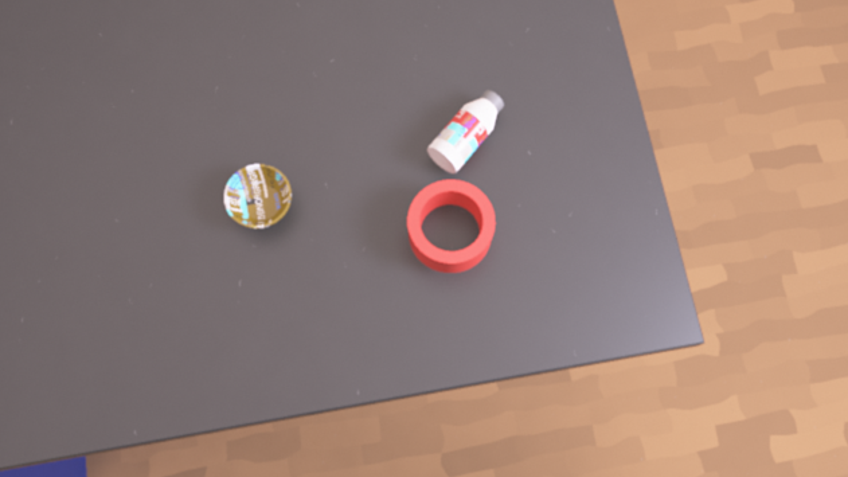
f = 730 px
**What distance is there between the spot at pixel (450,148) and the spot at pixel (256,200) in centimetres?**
about 25 cm

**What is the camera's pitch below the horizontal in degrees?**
about 73 deg

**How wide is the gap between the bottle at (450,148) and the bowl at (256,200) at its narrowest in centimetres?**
about 18 cm

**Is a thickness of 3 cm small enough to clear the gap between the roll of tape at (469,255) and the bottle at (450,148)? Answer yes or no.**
no

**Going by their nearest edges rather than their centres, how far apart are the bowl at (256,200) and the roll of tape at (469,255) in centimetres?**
about 15 cm

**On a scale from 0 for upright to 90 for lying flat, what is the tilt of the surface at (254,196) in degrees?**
about 89 deg

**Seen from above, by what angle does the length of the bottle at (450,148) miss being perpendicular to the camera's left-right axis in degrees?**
about 38 deg

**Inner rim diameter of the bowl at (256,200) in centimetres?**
about 8 cm

